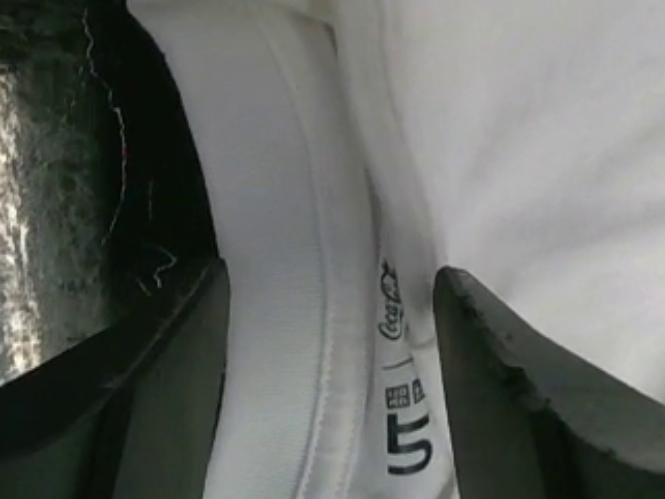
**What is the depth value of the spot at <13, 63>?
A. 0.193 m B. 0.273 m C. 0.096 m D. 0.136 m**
D. 0.136 m

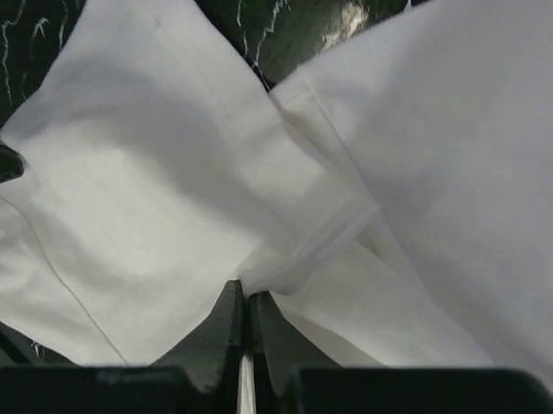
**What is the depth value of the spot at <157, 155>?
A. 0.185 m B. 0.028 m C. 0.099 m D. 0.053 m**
A. 0.185 m

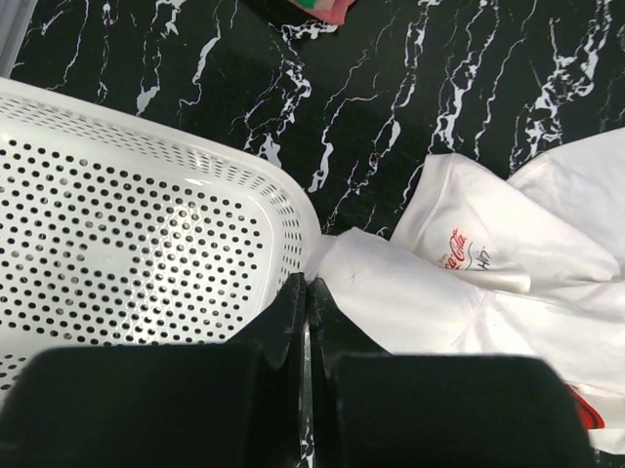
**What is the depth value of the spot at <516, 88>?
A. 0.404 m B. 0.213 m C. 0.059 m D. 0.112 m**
A. 0.404 m

